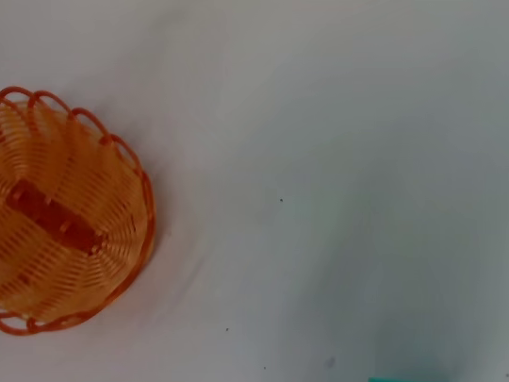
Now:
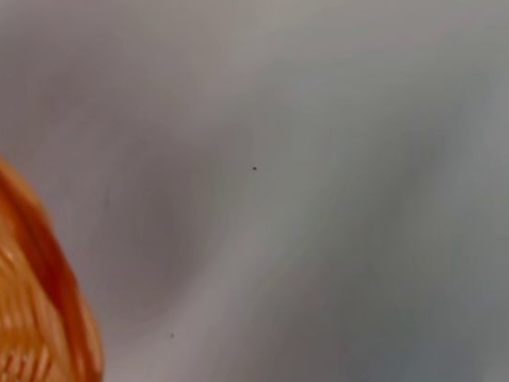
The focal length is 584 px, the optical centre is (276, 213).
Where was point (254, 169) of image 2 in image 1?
[271, 198]
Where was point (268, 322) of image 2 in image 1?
[288, 313]
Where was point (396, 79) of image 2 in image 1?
[373, 125]
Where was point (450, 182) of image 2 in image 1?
[418, 199]
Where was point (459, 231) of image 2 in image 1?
[427, 235]
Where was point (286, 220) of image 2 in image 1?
[297, 235]
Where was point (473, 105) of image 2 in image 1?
[431, 141]
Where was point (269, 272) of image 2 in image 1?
[287, 275]
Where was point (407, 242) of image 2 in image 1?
[389, 246]
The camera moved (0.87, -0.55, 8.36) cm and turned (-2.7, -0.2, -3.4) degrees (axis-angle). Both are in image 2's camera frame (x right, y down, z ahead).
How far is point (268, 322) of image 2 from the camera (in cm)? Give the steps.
Match in image 1: (288, 313)
Lens distortion: small
With the camera's turn undone = (288, 313) rotated by (2.7, 0.2, 3.4) degrees = (285, 285)
Disparity in y = 285 - 322 = -37 px
Pixels from centre = 285 - 213 = 72 px
Depth = (focal length · move down - pixels from centre · move ahead) / disparity = (584 · (-0.55) - 72 · 8.36) / (-37) = (-321.2 - 601.92) / (-37) = -923.12 / (-37) = 24.9 cm
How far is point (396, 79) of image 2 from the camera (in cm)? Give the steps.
Match in image 1: (373, 125)
Lens distortion: small
With the camera's turn undone = (373, 125) rotated by (2.7, 0.2, 3.4) degrees = (382, 103)
Disparity in y = 103 - 79 = 24 px
Pixels from centre = 103 - 213 = -110 px
Depth = (focal length · move down - pixels from centre · move ahead) / disparity = (584 · (-0.55) - (-110) · 8.36) / 24 = (-321.2 - (-919.6)) / 24 = 598.4 / 24 = 24.9 cm
